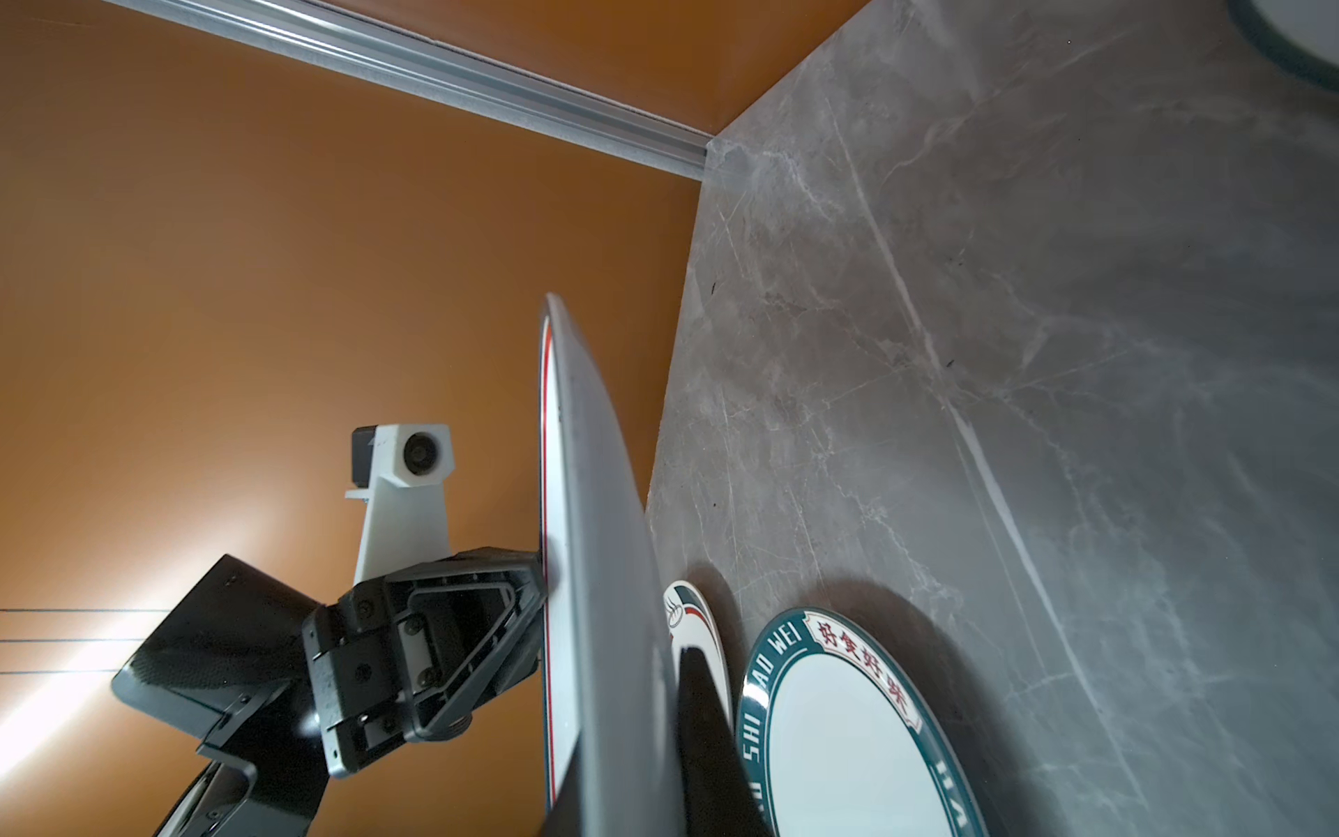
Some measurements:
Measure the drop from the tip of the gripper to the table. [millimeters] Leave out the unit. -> 156
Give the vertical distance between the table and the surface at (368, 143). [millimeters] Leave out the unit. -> 370
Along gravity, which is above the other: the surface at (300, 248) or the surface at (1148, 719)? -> surface at (300, 248)
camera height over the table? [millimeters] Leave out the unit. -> 192
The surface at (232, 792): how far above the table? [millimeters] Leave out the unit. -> 300
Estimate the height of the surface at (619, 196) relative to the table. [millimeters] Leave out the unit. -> 84
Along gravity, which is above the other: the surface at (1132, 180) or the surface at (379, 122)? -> surface at (379, 122)
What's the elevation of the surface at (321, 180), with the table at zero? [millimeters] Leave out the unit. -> 413
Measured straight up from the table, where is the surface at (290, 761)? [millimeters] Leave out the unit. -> 278
